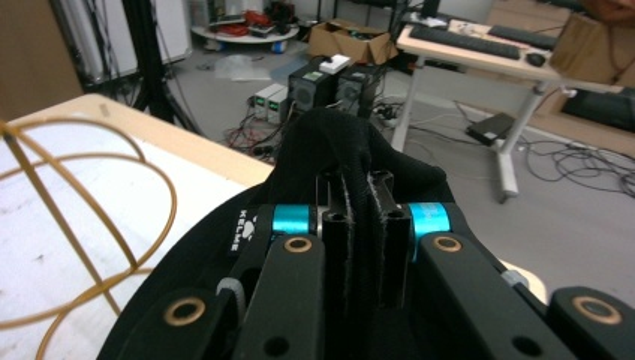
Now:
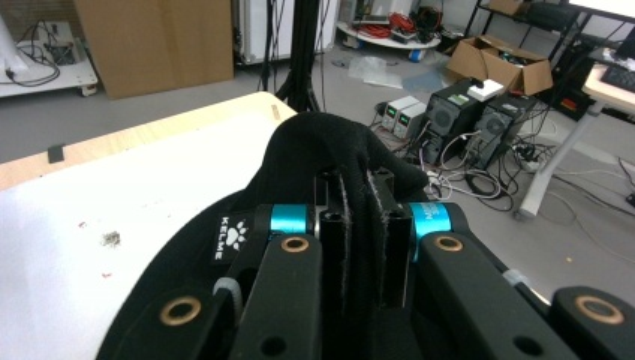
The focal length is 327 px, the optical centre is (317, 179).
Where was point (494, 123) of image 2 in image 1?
[350, 91]
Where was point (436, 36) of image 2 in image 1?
[293, 27]
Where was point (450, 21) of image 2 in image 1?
[302, 11]
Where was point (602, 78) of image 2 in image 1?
[411, 35]
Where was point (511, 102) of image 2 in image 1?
[359, 70]
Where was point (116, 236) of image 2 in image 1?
out of view
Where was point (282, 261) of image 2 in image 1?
on the gripper
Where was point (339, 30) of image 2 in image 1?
[195, 35]
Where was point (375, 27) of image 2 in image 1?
[232, 27]
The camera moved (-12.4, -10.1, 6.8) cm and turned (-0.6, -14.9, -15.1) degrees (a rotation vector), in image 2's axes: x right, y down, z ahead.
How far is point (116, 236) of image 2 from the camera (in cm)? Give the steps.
Match in image 1: out of view, so can't triangulate
Estimated depth ~ 43.2 cm
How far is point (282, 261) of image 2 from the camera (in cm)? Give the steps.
Match in image 1: it moves with the camera, so can't triangulate
Estimated depth ~ 6.4 cm
